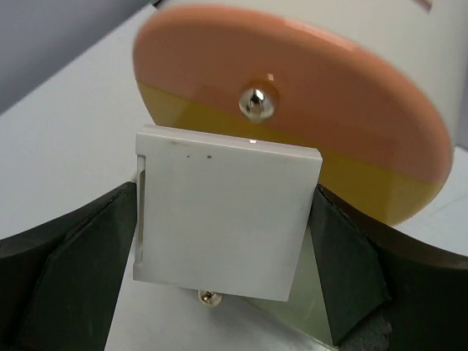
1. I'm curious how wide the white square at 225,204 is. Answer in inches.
2.8 inches
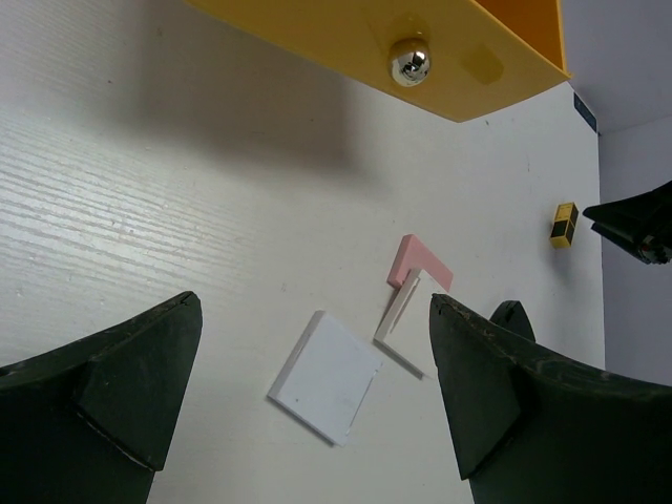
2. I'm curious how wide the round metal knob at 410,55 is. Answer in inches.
0.8 inches
